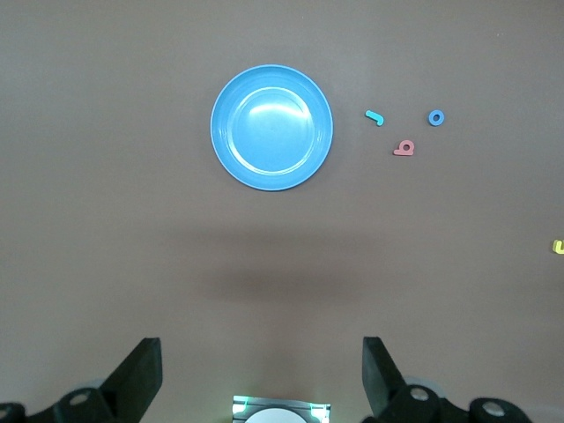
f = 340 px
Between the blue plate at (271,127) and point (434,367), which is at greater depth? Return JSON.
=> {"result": "point (434,367)"}
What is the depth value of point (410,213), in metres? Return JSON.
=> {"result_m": 0.596}
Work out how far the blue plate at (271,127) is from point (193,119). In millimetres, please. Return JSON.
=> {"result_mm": 132}
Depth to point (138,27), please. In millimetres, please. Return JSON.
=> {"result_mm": 543}
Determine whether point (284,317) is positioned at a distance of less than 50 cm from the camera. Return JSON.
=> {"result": false}
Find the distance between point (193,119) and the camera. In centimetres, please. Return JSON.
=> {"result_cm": 57.0}
